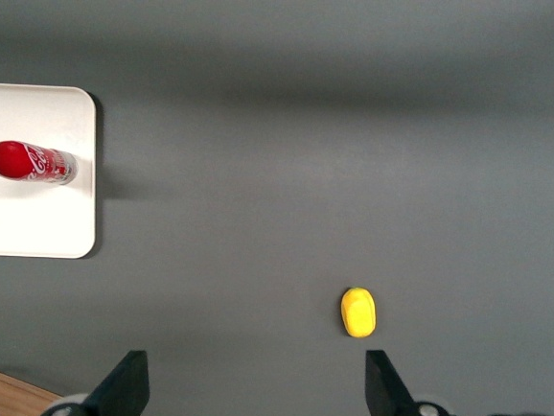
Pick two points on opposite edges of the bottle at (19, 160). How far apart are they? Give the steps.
Real size ≈ 4.6 cm
Opposite edges: (17, 179), (22, 143)
Size in pixels = √((22 − 17)² + (179 − 143)²) = 36 px
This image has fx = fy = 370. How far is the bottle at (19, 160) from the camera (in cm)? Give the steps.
Distance from the camera = focal length × real size / size in pixels = 370 × 4.6 / 36 = 47.3 cm
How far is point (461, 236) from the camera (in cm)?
61.2
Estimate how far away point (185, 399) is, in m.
0.619
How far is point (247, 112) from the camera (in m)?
0.585
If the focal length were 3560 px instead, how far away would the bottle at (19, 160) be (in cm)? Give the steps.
Distance from the camera = focal length × real size / size in pixels = 3560 × 4.6 / 36 = 454.9 cm
